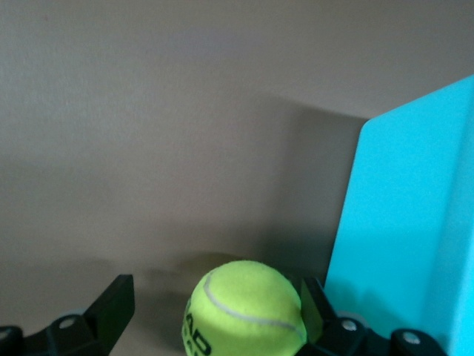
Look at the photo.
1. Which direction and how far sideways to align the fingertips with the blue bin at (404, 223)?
Right: 0.090m
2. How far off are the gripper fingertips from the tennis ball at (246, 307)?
About 0.036m
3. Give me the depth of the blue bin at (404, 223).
About 0.137m
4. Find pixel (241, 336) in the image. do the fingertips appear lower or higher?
Higher
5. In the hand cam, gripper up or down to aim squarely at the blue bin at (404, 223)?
Up
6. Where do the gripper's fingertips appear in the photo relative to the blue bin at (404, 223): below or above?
Below
